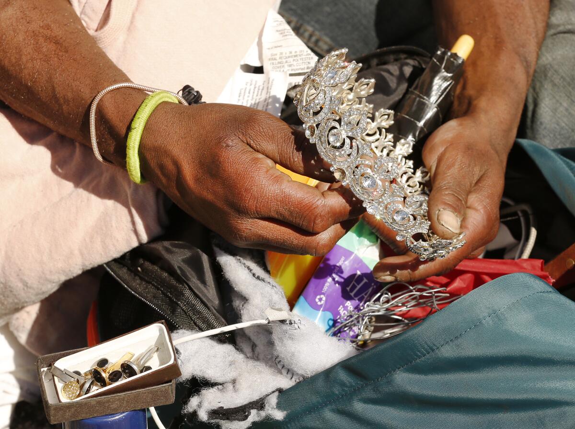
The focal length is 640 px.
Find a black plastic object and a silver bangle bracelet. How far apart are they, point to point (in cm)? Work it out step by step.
Black plastic object: at (428, 98), depth ≈ 46.7 cm
Silver bangle bracelet: at (95, 105), depth ≈ 39.6 cm
Difference in the image plane ≈ 22.1 cm
Depth difference = 46.7 − 39.6 = 7.1 cm
Distance = √(difference in the image plane² + depth difference²) = √(22.1² + 7.1²) = 23.2 cm
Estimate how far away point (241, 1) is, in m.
0.472
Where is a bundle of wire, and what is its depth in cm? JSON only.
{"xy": [390, 311], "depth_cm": 42.0}
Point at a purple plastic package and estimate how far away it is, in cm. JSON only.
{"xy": [341, 279], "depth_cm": 41.8}
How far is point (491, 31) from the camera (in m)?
0.534
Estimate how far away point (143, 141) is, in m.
0.389
